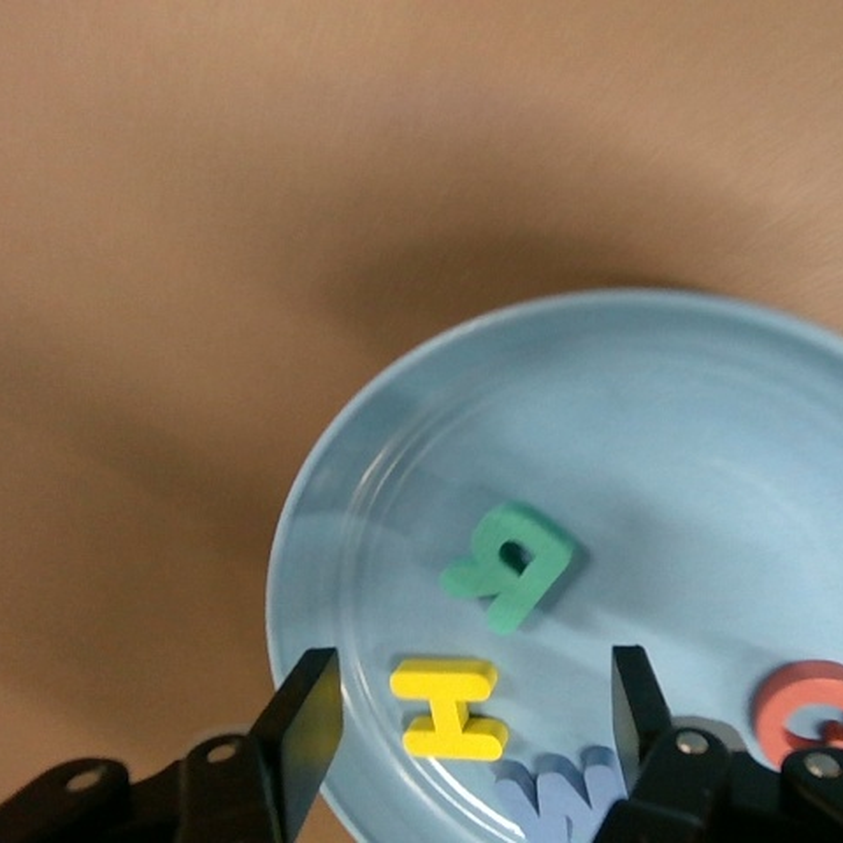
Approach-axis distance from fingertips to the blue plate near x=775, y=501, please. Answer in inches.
0.4 inches.
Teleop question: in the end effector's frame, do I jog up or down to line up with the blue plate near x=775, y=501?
Up.
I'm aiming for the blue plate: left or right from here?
Right.
